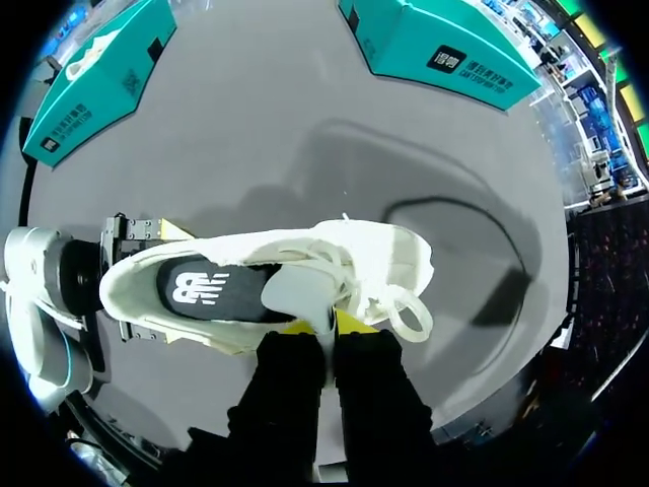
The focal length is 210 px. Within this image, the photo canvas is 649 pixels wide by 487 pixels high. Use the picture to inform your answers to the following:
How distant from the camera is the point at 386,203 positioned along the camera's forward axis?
24.4 centimetres

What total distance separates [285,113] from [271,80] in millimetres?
69

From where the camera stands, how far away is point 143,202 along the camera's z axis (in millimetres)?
200

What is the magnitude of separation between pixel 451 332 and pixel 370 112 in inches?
12.81

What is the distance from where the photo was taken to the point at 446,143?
0.269 meters

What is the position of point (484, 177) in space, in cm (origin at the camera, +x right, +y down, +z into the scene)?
(26.0, -9.5, 27.7)

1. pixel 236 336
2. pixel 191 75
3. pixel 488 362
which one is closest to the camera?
pixel 236 336

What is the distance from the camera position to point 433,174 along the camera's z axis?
259 millimetres

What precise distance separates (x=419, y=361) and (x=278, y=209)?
0.264m

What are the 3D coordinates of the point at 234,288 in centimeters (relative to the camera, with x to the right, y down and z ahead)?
(-8.1, 4.8, 17.2)

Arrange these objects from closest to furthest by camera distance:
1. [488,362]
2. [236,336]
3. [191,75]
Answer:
[236,336] → [191,75] → [488,362]

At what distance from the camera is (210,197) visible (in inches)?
8.48

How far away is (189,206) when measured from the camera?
211mm

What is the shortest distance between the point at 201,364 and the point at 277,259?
19.2cm

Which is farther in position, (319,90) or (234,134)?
(319,90)

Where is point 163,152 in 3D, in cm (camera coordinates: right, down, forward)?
(-21.6, -10.8, 20.9)

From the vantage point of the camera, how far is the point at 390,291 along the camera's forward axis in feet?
0.478

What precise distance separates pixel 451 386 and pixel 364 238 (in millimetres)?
305

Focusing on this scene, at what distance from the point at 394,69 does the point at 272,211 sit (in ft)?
0.931

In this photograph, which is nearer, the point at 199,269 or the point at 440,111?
the point at 199,269

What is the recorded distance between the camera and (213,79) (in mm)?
227

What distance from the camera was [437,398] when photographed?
0.757 ft
